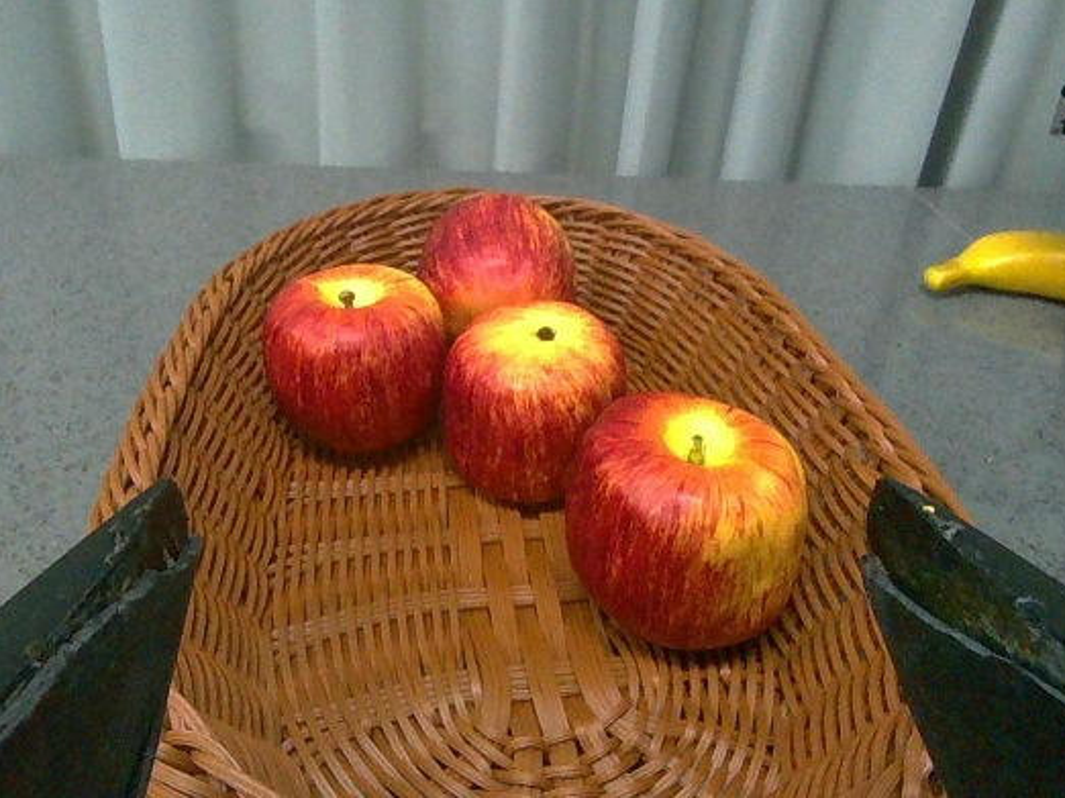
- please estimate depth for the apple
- 21 cm.
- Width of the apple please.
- 7 cm.
